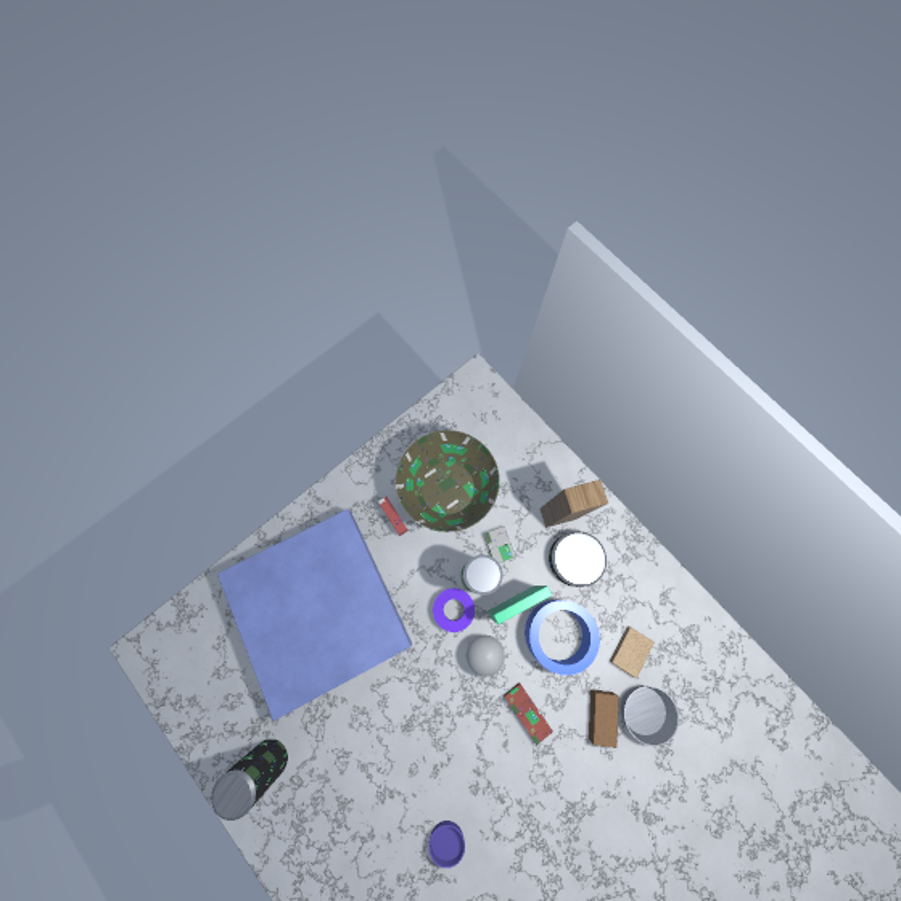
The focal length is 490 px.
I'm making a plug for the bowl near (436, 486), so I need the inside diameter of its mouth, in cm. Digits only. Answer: 15.7
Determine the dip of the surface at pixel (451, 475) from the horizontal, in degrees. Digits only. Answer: 0
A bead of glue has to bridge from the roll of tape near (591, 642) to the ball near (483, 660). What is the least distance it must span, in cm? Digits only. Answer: 3.9
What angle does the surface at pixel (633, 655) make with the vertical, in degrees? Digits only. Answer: 90
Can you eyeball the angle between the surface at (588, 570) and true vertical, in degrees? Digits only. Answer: 90
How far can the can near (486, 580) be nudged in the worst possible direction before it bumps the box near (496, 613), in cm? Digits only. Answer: 2.7
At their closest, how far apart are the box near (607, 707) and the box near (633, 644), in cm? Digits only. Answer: 3.5
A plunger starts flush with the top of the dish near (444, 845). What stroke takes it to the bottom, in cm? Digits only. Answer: 1.3
